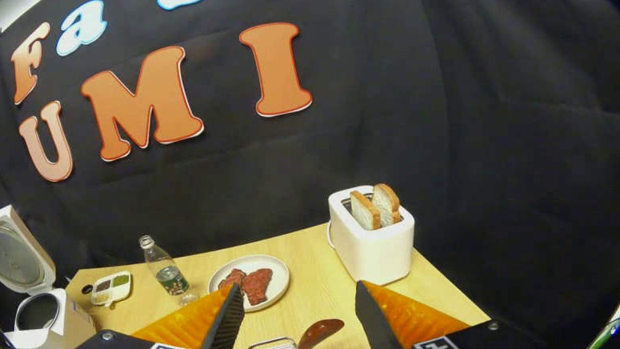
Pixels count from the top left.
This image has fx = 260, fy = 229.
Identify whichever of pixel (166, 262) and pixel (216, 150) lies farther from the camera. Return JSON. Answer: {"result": "pixel (216, 150)"}
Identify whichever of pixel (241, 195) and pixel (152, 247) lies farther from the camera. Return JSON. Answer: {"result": "pixel (241, 195)"}
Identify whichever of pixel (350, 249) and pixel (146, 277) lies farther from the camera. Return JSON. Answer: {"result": "pixel (146, 277)"}
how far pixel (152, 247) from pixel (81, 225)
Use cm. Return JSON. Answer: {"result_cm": 62.3}
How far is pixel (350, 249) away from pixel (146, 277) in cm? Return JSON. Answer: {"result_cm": 62.3}
